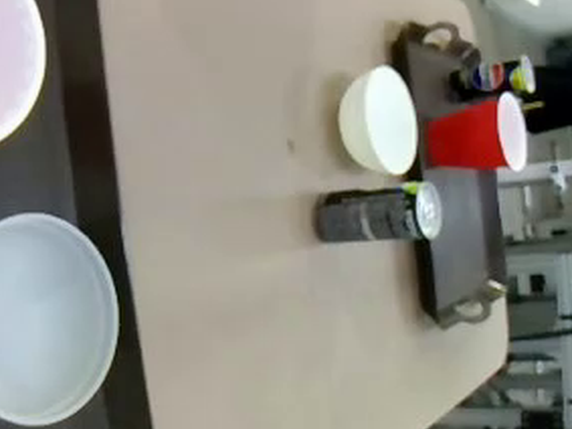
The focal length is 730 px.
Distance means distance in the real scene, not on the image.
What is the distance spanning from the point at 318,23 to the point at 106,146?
1.176ft

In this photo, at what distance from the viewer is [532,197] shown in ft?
10.033

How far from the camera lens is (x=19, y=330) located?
414 mm

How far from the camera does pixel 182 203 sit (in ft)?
1.832

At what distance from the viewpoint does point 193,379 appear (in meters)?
0.548

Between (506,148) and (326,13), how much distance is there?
0.297m

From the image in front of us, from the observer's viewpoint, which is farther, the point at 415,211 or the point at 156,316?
the point at 415,211

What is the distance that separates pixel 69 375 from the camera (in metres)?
0.410

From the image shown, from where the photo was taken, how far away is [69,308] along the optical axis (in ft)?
1.379

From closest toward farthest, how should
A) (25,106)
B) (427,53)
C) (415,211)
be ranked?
(25,106) < (415,211) < (427,53)

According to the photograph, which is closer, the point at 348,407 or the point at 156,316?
the point at 156,316

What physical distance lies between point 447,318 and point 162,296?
0.495 m

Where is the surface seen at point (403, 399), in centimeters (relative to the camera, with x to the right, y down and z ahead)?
(14.0, 21.9, 84.6)

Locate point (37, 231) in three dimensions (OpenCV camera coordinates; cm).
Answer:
(-13.8, 0.8, 39.2)

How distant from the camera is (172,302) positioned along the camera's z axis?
540mm

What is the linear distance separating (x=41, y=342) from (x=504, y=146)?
65.3 cm

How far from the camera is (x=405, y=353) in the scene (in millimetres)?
856

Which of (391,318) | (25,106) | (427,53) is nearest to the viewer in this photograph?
(25,106)

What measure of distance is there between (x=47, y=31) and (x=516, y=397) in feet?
8.193

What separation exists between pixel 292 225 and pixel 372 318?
179 millimetres

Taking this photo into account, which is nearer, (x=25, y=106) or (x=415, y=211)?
(x=25, y=106)

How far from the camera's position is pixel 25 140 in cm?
43.8

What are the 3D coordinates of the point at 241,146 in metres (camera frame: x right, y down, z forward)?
(-0.038, -0.058, 0.626)
